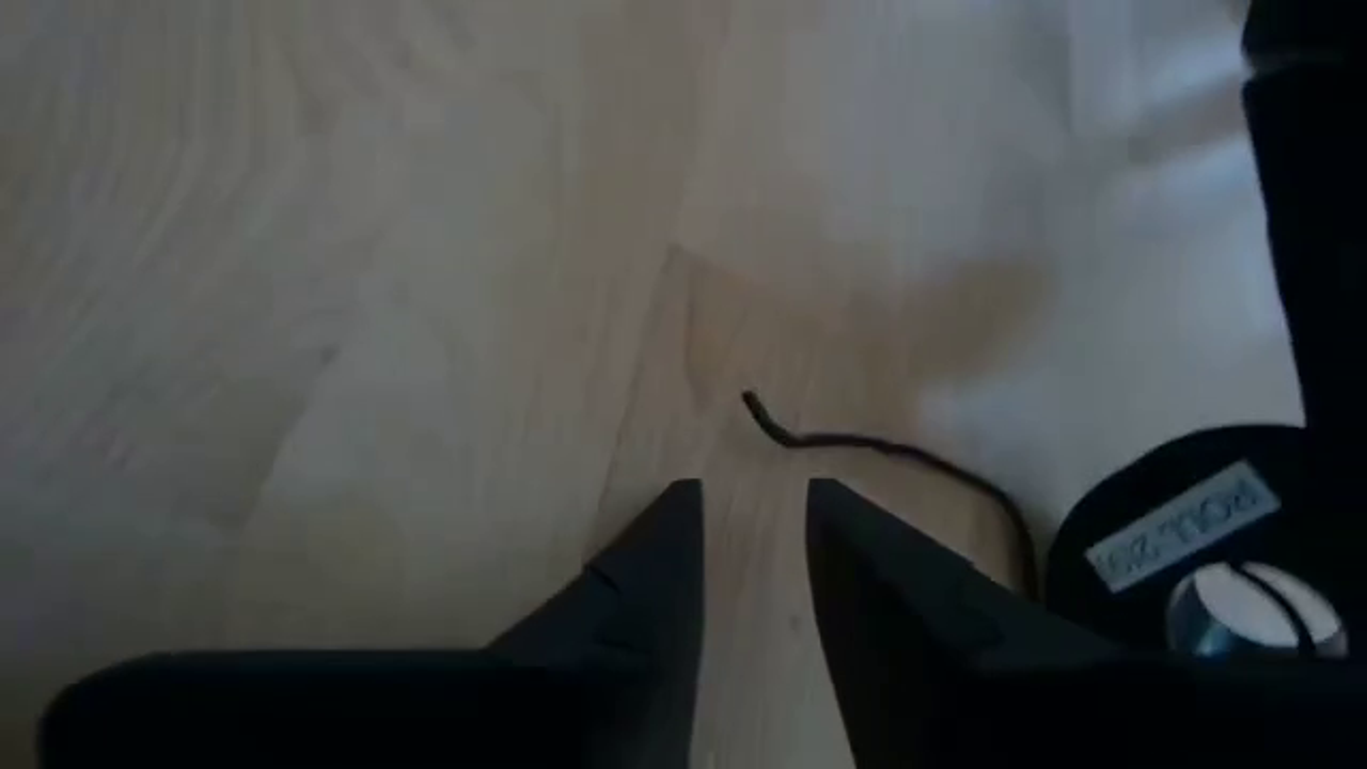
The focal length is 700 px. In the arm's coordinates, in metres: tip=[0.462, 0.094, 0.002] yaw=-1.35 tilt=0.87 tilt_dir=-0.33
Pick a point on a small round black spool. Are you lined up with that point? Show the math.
Small round black spool: at (1284, 541)
Going straight down, the gripper lands at: (757, 507)
Error right in the picture: about 0.079 m
Error up in the picture: about -0.005 m
Picture right, in the arm's axes = (cos(yaw), sin(yaw)) = (cos(-1.35), sin(-1.35)) = (0.219, -0.976)
Picture up, in the arm's axes = (-sin(yaw), cos(yaw)) = (0.976, 0.219)
Move = error right * picture right + error up * picture up = 0.079 * (0.219, -0.976) + (-0.005) * (0.976, 0.219) = (0.012, -0.078) m
New position = tip + move = (0.462, 0.094) + (0.012, -0.078) = (0.474, 0.016) m
Length of the move = sqrt(0.012^2 + (-0.078)^2) = 0.079 m
Lined up (within 0.02 m)? 0.079 >= 0.02, so no
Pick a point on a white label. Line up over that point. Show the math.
White label: at (1231, 498)
Going straight down, the gripper lands at: (757, 507)
Error right in the picture: about 0.075 m
Error up in the picture: about 0.003 m
Picture right, in the arm's axes = (cos(yaw), sin(yaw)) = (cos(-1.35), sin(-1.35)) = (0.219, -0.976)
Picture up, in the arm's axes = (-sin(yaw), cos(yaw)) = (0.976, 0.219)
Move = error right * picture right + error up * picture up = 0.075 * (0.219, -0.976) + 0.003 * (0.976, 0.219) = (0.019, -0.073) m
New position = tip + move = (0.462, 0.094) + (0.019, -0.073) = (0.481, 0.021) m
Length of the move = sqrt(0.019^2 + (-0.073)^2) = 0.075 m
Lined up before moving (within 0.02 m)? 0.075 >= 0.02, so no
